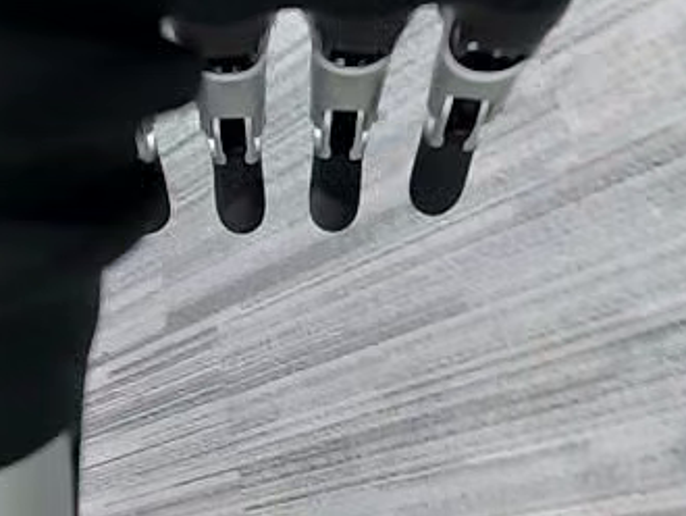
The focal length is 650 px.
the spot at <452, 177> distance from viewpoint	18.1 cm
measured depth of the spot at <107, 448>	81.8 cm
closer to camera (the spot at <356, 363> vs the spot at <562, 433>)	the spot at <562, 433>
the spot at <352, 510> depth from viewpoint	66.3 cm
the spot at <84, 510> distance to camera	80.8 cm
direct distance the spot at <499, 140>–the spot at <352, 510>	39.6 cm
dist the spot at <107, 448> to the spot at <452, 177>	77.1 cm
